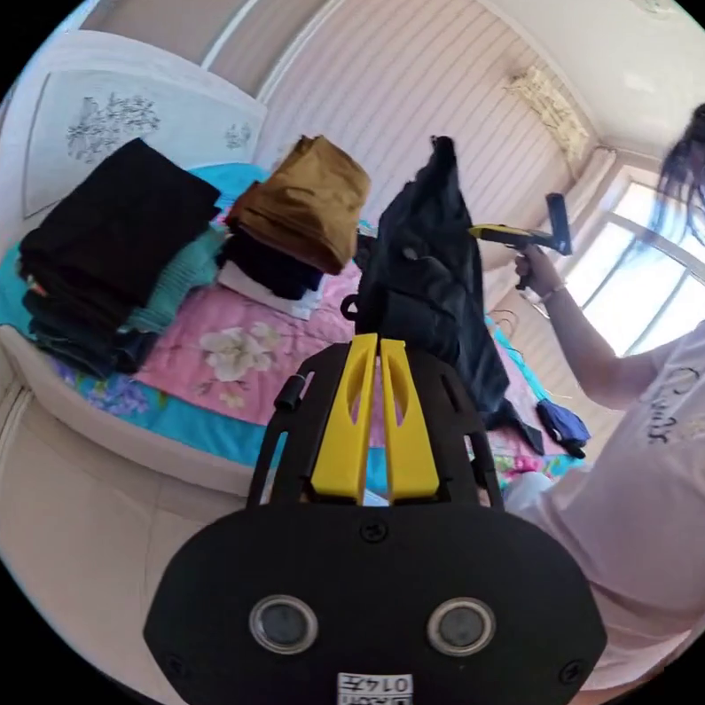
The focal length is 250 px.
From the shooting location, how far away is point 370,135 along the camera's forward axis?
1.47m

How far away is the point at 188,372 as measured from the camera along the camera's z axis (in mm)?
371

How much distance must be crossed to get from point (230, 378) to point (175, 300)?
0.16 m

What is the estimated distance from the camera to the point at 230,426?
386 millimetres

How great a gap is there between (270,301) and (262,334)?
0.11 metres

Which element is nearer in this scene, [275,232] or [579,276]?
[275,232]

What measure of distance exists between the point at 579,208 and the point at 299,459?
3014 mm

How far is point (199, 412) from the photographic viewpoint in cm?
36.7

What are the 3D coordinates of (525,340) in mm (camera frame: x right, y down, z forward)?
(1605, -95, 1971)

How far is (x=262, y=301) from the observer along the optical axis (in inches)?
22.07

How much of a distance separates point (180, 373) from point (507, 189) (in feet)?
8.76

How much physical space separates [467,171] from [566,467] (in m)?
2.27

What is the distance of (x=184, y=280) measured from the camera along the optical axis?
32.9 centimetres

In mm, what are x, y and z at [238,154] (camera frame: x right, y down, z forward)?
(-828, -1320, 1290)

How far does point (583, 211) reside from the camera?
1517mm

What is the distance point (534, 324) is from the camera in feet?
6.29

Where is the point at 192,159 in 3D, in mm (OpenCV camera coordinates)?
(-891, -988, 927)

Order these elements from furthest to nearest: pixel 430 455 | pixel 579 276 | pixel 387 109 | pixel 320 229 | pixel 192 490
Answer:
1. pixel 579 276
2. pixel 387 109
3. pixel 192 490
4. pixel 320 229
5. pixel 430 455

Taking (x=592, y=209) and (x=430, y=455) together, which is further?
(x=592, y=209)

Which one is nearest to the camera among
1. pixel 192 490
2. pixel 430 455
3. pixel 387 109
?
pixel 430 455

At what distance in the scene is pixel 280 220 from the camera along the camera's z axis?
44.1 cm

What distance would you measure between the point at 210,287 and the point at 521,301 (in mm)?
2583

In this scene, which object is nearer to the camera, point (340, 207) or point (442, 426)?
point (442, 426)
